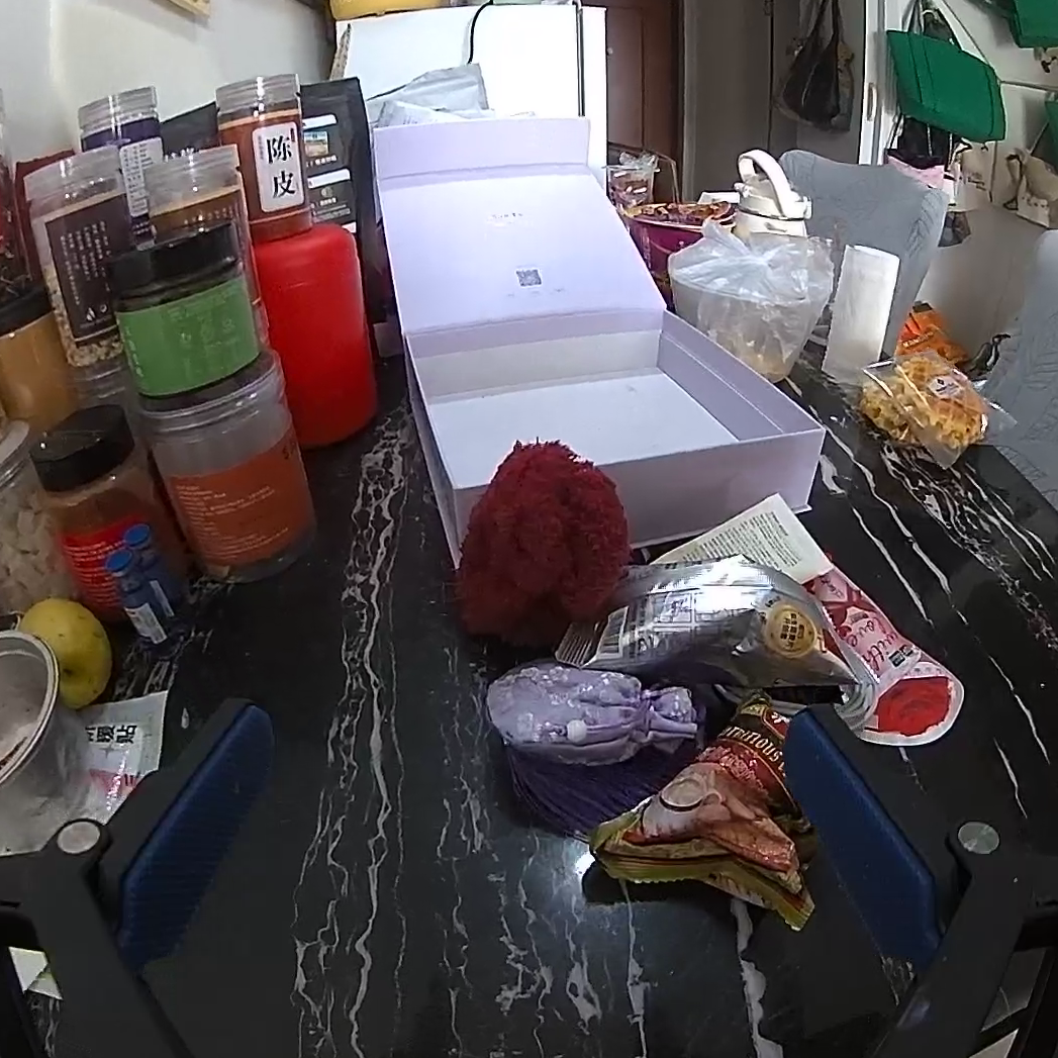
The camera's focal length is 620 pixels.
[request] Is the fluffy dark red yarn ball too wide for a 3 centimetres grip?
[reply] yes
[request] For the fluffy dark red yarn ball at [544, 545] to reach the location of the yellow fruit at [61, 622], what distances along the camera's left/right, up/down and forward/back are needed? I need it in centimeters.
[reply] left by 22.7, down by 4.0, forward by 1.1
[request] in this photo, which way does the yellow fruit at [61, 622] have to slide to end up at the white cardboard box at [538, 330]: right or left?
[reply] right
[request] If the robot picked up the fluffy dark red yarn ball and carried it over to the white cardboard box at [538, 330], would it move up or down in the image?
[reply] up
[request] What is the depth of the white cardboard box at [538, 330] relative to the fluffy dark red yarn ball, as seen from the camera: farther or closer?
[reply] farther
